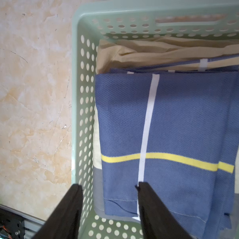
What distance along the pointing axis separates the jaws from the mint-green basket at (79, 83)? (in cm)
11.3
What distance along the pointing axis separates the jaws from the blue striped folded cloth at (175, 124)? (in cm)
8.6
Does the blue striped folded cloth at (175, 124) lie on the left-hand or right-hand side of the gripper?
right
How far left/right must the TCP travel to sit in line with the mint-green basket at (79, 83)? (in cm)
left: 3.7
